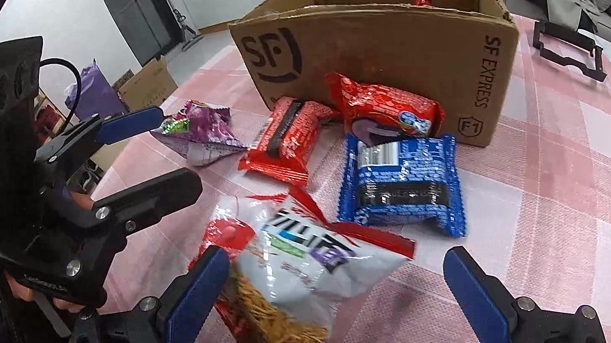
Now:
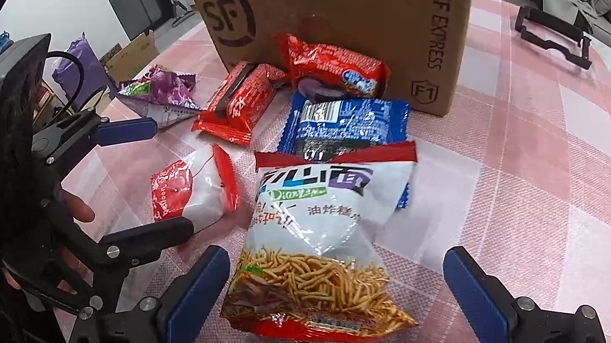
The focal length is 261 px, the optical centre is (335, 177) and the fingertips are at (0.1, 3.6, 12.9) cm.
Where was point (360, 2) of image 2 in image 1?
[413, 45]
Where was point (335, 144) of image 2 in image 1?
[401, 187]
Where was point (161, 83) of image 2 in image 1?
[200, 120]
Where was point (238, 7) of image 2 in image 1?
[282, 44]
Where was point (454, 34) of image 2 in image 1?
[501, 76]
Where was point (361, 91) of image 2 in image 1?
[418, 131]
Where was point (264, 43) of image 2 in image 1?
[309, 79]
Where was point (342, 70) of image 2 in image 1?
[398, 112]
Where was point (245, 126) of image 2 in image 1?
[300, 167]
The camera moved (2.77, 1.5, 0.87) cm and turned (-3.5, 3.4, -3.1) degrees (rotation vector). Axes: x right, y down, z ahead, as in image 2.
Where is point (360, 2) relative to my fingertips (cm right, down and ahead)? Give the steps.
In image 1: (413, 45)
Lens distortion: too large to triangulate
Depth by eye ≈ 11.8 cm
Right of the camera ≈ 1.3 cm
Down from the camera ≈ -9.5 cm
Offset = (right, down, depth) - fingertips = (1.3, -9.5, 11.8) - (0.1, 3.6, 12.9) = (1.2, -13.1, -1.1) cm
Is that point where the fingertips would close? no
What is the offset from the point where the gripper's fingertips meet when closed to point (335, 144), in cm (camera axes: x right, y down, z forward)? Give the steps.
In image 1: (401, 187)
Lens distortion: small
Without the rotation = (401, 187) rotated by (3.5, -3.4, 3.1) degrees = (385, 174)
Disparity in x = 385 - 335 = 50 px
Pixels from centre = 385 - 335 = 50 px
Depth = (focal length × move right - pixels from centre × move ahead) / disparity = (261 × 2.77 - 50 × 0.87) / 50 = (722.97 - 43.5) / 50 = 679.47 / 50 = 13.6 cm
Right of the camera = (x - centre x) × depth / focal length = (335 - 335) × 13.6 / 261 = 0.0 cm
Down from the camera = (y - centre y) × depth / focal length = (144 - 177) × 13.6 / 261 = -1.7 cm
Offset = (right, down, depth) - fingertips = (0.0, -1.7, 13.6) - (0.1, 3.6, 12.9) = (-0.1, -5.3, 0.7) cm
Is that point where the fingertips would close? no
